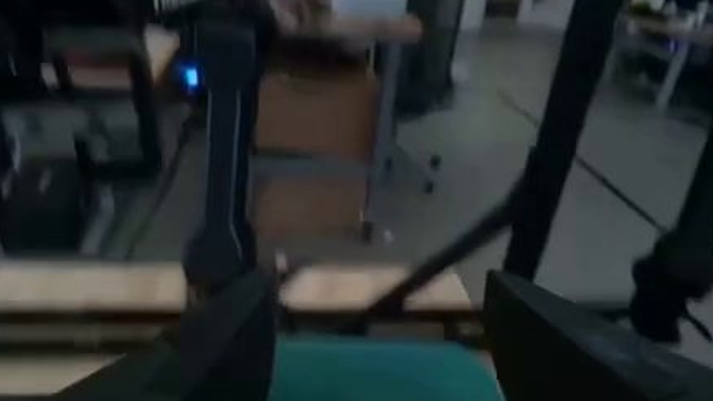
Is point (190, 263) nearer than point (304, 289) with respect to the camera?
Yes

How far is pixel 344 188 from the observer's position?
8.339 ft

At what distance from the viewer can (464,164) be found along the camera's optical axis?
368.4cm

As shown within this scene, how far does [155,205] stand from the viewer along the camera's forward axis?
9.163ft

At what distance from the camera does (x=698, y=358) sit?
2.178 m

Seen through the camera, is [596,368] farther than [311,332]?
No

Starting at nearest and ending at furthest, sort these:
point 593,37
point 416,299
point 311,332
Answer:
1. point 593,37
2. point 311,332
3. point 416,299

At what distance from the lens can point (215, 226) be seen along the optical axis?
0.590 metres

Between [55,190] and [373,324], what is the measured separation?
7.045 ft

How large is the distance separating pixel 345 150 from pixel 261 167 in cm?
38.7

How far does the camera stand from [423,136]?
405.7cm

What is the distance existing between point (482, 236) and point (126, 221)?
2.354m

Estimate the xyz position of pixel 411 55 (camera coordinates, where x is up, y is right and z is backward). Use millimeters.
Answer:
(839, 316, -3108)

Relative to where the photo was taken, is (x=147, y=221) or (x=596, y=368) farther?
(x=147, y=221)

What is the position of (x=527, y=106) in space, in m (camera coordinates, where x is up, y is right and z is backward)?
(0.881, 1.595, -5.053)

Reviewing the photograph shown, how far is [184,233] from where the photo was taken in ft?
8.472

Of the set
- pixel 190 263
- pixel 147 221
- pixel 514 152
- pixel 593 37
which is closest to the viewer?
pixel 593 37

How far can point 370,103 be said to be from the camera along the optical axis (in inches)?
92.84

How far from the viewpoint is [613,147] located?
4.406m

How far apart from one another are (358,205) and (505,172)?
1.431 m

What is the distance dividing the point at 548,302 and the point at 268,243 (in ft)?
8.199

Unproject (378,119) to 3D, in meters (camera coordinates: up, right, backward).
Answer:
(0.358, 0.096, -2.381)

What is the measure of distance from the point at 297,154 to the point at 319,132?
13.6 cm
